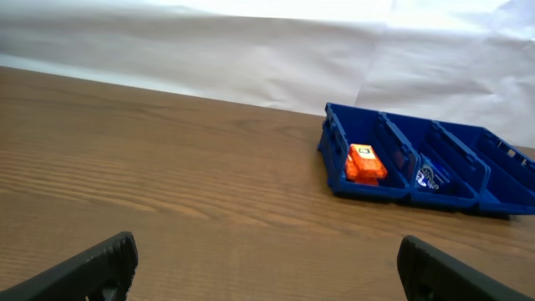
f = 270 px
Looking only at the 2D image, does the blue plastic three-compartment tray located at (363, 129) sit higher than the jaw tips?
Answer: Yes.
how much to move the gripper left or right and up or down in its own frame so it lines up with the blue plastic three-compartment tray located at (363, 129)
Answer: In the gripper frame, pointing the fingers straight at the blue plastic three-compartment tray located at (363, 129) calls for a shift of 15.8 centimetres to the right and 11.0 centimetres down.
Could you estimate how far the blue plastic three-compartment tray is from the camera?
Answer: 49.0 centimetres or so.
